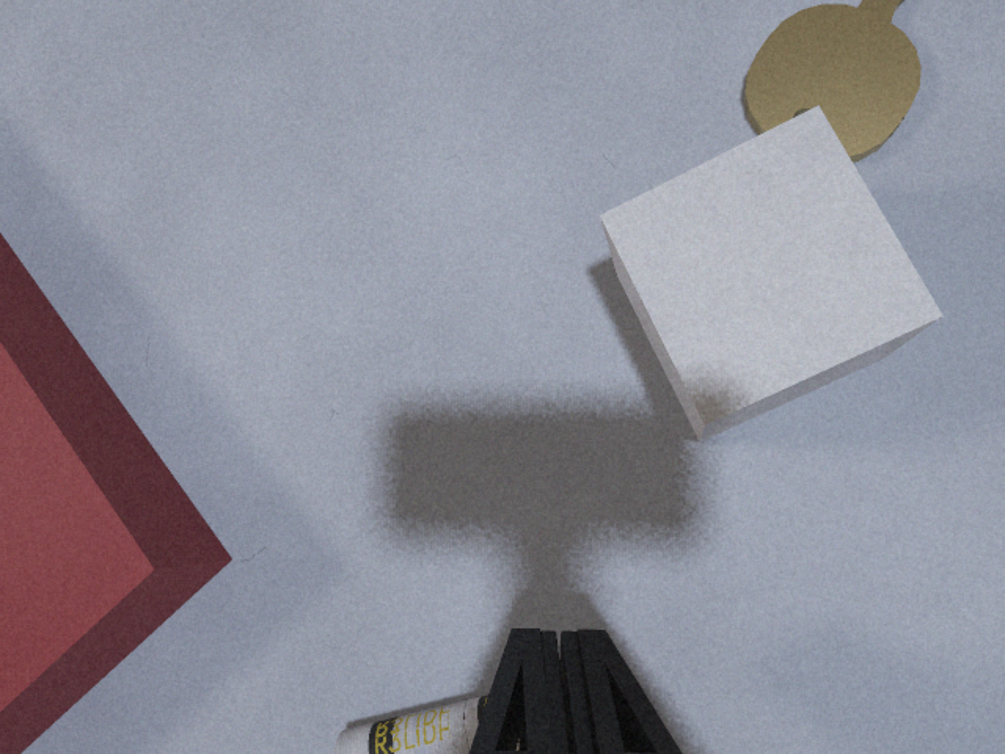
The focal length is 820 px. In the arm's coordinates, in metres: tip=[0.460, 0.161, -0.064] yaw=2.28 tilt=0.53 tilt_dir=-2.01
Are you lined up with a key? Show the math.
Key: pixel (837, 73)
Spot straight below the gripper: (584, 626)
Offset right in the image ≈ 0.044 m
Offset up in the image ≈ 0.098 m
Image right, in the arm's axes = (cos(yaw), sin(yaw)) = (cos(2.28), sin(2.28)) = (-0.651, 0.759)
Image up, in the arm's axes = (-sin(yaw), cos(yaw)) = (-0.759, -0.651)
Move = offset right × image right + offset up × image up = 0.044 × (-0.651, 0.759) + 0.098 × (-0.759, -0.651) = (-0.103, -0.030) m
New position = tip + move = (0.460, 0.161) + (-0.103, -0.030) = (0.357, 0.131) m
Distance to move = √((-0.103)² + (-0.030)²) = 0.107 m
Lined up (within 0.02 m)? 0.107 ≥ 0.02, so no
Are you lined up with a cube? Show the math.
Cube: pixel (765, 274)
Spot straight below the gripper: (584, 626)
Offset right in the image ≈ 0.029 m
Offset up in the image ≈ 0.053 m
Image right, in the arm's axes = (cos(yaw), sin(yaw)) = (cos(2.28), sin(2.28)) = (-0.651, 0.759)
Image up, in the arm's axes = (-sin(yaw), cos(yaw)) = (-0.759, -0.651)
Move = offset right × image right + offset up × image up = 0.029 × (-0.651, 0.759) + 0.053 × (-0.759, -0.651) = (-0.059, -0.012) m
New position = tip + move = (0.460, 0.161) + (-0.059, -0.012) = (0.401, 0.149) m
Distance to move = √((-0.059)² + (-0.012)²) = 0.060 m
Lined up (within 0.02 m)? 0.060 ≥ 0.02, so no
